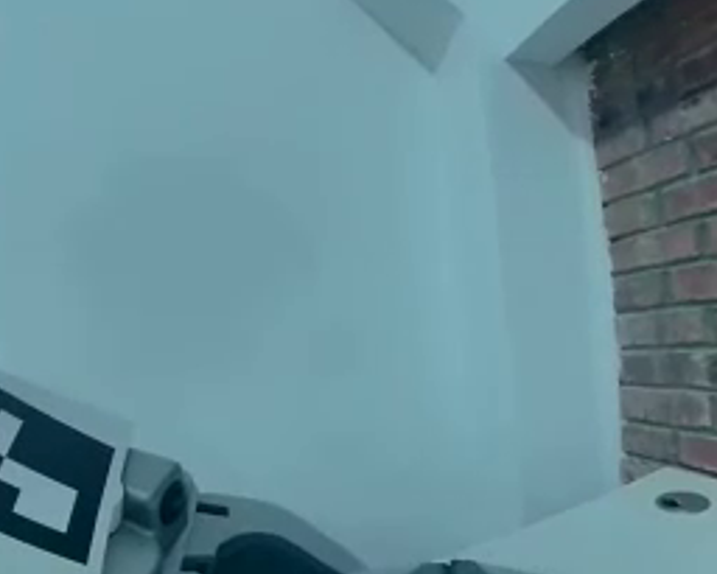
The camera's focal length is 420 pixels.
If I'm looking through this camera, how far away is the spot at (684, 396)? A rough figure will do. Reply in plain English.
The camera sees the spot at (684, 396) at a depth of 0.44 meters.

How far does the spot at (684, 396) sit from the spot at (166, 21)? A rough figure will do. Reply in plain English.
The estimated distance from the spot at (684, 396) to the spot at (166, 21) is 0.96 meters.

Is it the spot at (421, 177) or the spot at (253, 455) that's closer to the camera? Reply in plain English.
Of the spot at (421, 177) and the spot at (253, 455), the shallower in depth is the spot at (253, 455).

depth from camera for the spot at (166, 21)
A rough figure will do. Reply in plain English.
As far as I can tell, the spot at (166, 21) is 0.65 meters from the camera.

What distance separates the spot at (446, 281) from the camera? A rough figure will do. Reply in plain English.
The spot at (446, 281) is at a depth of 0.68 meters.

How much distance lies between the spot at (253, 455) and the spot at (446, 281), point to point? A rough figure will do. Reply in plain English.
The direct distance between the spot at (253, 455) and the spot at (446, 281) works out to 0.40 meters.

Report the depth value at the spot at (189, 32). A rough figure will do. Reply in plain English.
The distance between the lens and the spot at (189, 32) is 0.66 meters.

